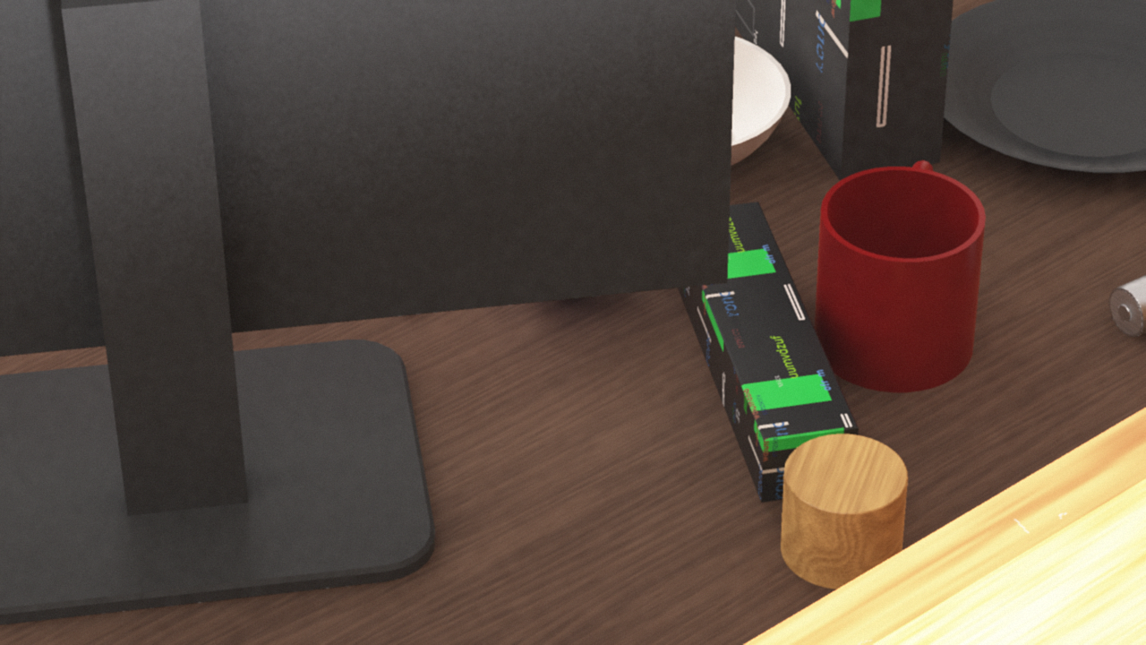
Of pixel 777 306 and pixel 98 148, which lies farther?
pixel 777 306

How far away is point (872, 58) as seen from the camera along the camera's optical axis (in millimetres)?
1547

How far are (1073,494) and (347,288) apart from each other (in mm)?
614

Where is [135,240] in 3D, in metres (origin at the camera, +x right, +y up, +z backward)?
(-0.186, 0.035, -1.277)

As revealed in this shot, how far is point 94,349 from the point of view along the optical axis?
1.481 m

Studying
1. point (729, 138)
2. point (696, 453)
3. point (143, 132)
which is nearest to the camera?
point (143, 132)

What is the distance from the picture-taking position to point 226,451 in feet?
4.442

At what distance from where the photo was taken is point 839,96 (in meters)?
1.565

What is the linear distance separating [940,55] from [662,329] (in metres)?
0.215

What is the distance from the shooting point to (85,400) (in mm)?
1434

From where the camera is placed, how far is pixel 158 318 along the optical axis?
1.303 m

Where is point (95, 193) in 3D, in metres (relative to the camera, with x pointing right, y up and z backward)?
(-0.200, 0.054, -1.259)

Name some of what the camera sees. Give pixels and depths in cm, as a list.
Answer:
- box (765, 354): 141.2 cm

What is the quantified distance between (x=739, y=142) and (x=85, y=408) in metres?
0.367

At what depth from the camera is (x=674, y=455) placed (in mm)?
1414

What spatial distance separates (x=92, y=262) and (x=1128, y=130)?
1.970ft

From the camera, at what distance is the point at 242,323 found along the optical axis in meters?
1.345

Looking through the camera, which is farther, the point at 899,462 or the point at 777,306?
the point at 777,306
